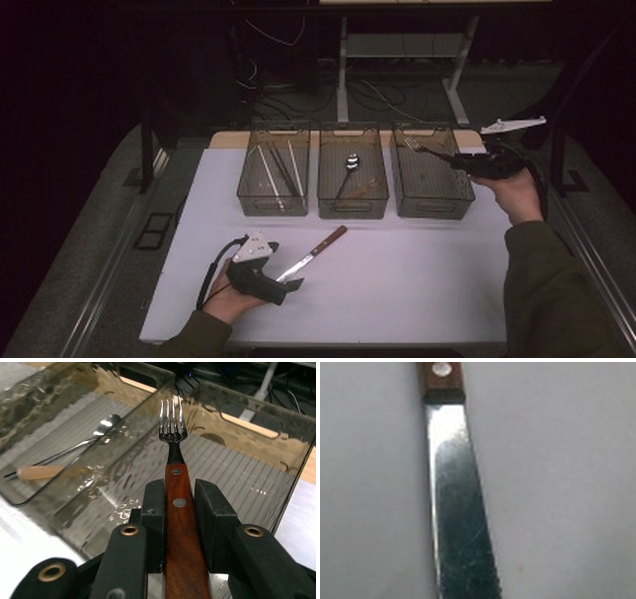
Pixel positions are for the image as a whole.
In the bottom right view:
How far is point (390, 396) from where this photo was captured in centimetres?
16.5

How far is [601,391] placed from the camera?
0.176m

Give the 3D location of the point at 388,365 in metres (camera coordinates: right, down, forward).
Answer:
(-0.030, -0.039, 0.172)

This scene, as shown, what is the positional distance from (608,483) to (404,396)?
68 millimetres

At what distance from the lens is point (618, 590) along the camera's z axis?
138 millimetres

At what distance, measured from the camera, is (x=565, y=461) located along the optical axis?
0.159 meters

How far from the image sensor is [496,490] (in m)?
0.150

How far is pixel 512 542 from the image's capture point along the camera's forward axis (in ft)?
0.466

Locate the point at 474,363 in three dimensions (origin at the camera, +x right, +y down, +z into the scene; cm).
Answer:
(-0.1, -4.1, 17.7)

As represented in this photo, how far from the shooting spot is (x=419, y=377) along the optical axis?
16.6cm

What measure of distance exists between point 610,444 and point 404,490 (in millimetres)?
66

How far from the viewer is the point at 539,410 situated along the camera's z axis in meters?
0.168

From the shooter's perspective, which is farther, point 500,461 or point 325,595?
point 500,461

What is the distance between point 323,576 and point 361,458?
36 mm

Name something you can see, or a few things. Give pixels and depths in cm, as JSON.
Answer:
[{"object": "table knife", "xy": [457, 490], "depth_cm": 14.6}]
